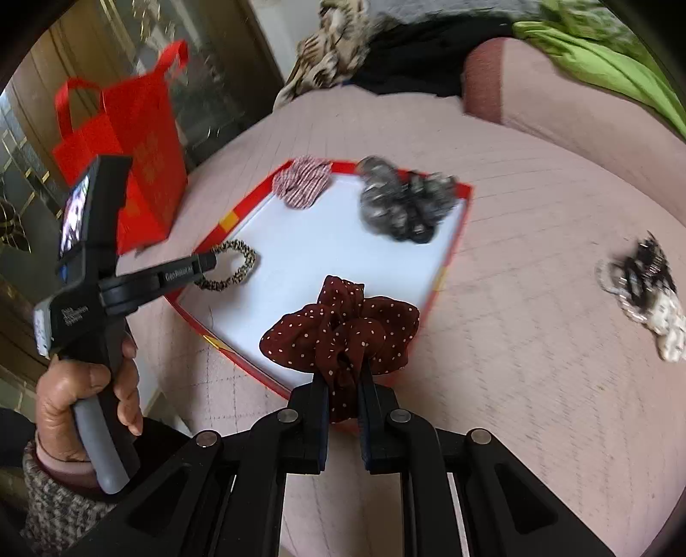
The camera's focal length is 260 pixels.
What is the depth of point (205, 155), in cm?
85.2
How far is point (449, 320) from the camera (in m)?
0.198
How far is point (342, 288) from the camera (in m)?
0.142
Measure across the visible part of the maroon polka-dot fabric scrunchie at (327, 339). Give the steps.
Real span ≈ 5.0 cm
Opposite edges: (313, 303), (383, 373)
Span in pixels = √((383 - 313)² + (373 - 303)²) = 99 px
